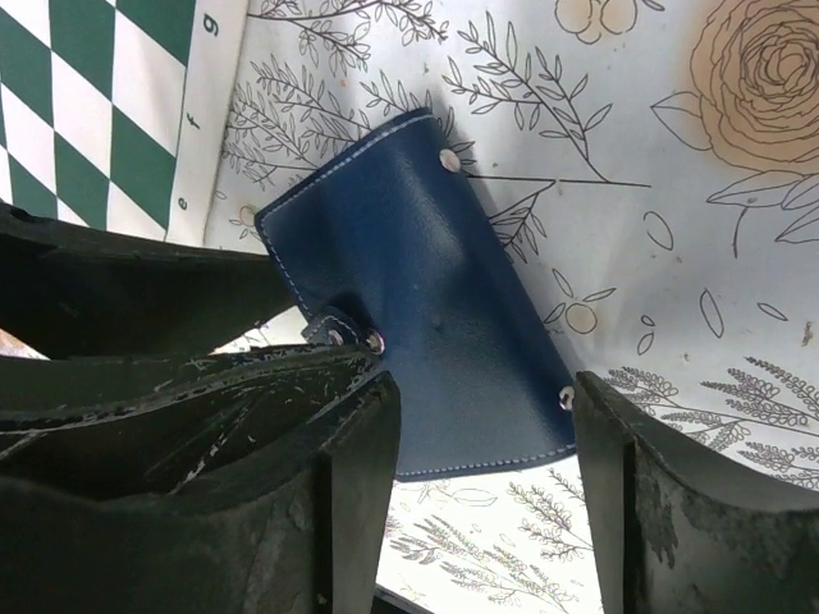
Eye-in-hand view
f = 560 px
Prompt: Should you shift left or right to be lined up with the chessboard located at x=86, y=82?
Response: left

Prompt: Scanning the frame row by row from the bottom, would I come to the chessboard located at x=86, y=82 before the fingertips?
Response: no

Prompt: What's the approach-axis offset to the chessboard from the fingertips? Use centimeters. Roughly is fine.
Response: 13 cm

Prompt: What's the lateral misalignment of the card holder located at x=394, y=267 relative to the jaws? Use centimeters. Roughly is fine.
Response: 3 cm to the left

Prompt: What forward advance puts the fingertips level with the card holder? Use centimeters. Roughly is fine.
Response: 3 cm

